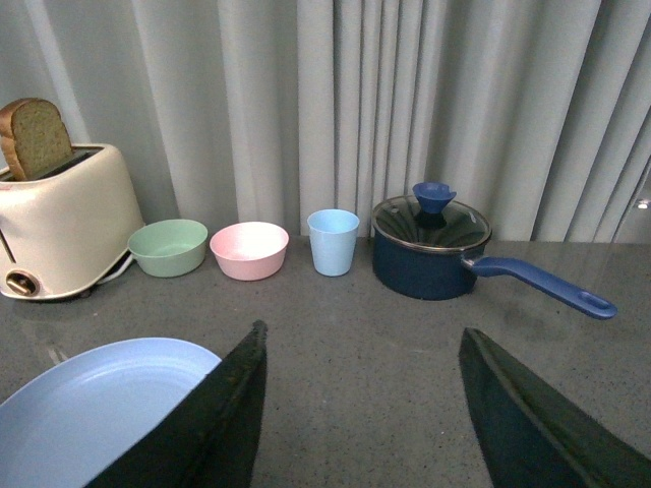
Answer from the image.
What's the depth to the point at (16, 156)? 19.8 inches
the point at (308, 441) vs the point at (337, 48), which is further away the point at (337, 48)
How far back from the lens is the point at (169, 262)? 23.2 inches
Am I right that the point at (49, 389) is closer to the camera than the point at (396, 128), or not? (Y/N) Y
